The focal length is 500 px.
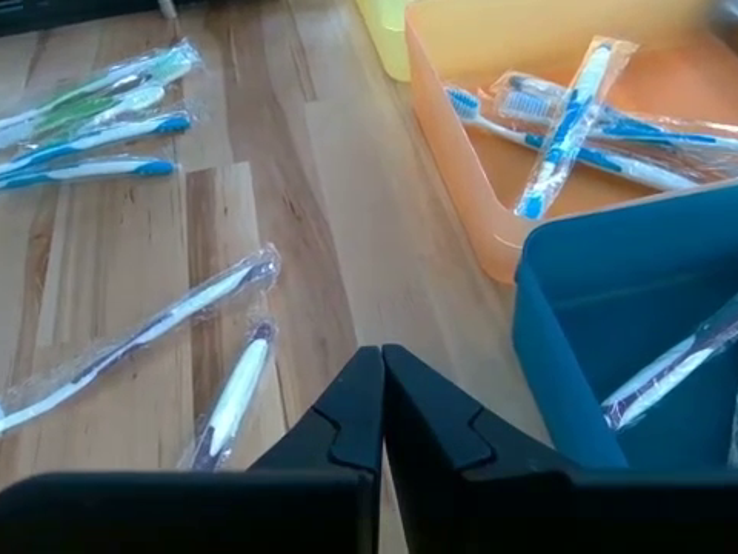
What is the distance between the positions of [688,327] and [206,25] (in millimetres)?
420

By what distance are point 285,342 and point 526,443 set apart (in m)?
0.206

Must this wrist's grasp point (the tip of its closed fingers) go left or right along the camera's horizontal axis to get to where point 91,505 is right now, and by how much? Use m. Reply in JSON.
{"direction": "left", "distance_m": 0.023}

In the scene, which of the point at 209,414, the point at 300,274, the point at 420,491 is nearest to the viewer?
the point at 420,491

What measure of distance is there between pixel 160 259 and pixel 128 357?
64mm

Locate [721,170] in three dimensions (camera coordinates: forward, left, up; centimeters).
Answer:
(30.2, -20.7, 6.3)

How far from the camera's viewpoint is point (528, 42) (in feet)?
1.160

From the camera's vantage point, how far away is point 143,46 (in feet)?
1.342

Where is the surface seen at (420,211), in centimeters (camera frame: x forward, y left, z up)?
(30.5, -3.1, 3.9)

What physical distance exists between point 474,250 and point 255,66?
23.5 cm

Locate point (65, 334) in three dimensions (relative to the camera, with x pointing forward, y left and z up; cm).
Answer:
(26.4, 16.7, -3.2)

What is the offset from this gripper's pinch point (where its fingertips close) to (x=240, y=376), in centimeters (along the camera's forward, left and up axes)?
(13.3, 6.7, -3.0)

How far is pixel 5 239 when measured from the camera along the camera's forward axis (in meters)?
0.302

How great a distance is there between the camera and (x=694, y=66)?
1.202ft

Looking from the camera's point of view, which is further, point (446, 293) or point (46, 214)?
point (46, 214)

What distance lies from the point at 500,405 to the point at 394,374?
0.547ft

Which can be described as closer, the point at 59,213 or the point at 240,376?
the point at 240,376

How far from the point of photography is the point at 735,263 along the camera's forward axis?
27.0 centimetres

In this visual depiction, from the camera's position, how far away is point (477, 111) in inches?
13.10

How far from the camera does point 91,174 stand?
329mm

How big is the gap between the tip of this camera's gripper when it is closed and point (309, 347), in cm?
15.3

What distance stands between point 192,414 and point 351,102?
241 mm

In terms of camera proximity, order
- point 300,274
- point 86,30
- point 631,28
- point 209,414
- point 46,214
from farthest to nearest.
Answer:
point 86,30 → point 631,28 → point 46,214 → point 300,274 → point 209,414

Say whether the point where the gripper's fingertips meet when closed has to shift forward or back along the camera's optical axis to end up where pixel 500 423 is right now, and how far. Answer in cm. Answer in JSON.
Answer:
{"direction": "back", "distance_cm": 3.9}

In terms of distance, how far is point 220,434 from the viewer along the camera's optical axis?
0.227 metres

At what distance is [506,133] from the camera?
0.329 m

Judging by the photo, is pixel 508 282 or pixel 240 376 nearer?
pixel 240 376
